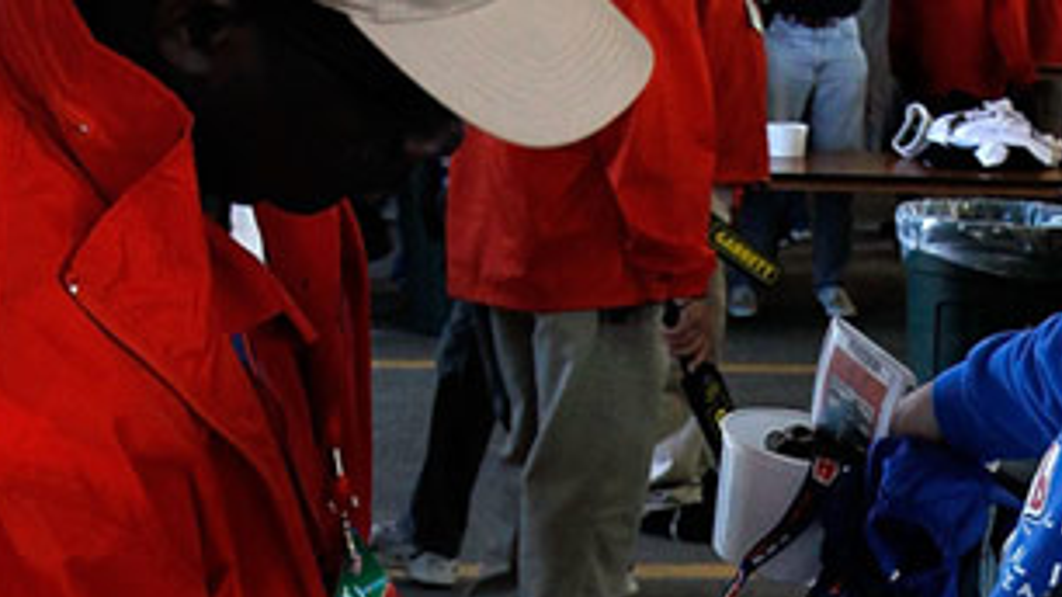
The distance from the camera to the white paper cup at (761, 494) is 6.5 ft.
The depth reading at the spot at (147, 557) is 4.1 ft.
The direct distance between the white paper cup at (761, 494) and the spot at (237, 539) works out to 2.3 ft.
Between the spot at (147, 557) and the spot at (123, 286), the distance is 0.4 ft.
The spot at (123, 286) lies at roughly 4.1 ft from the camera.
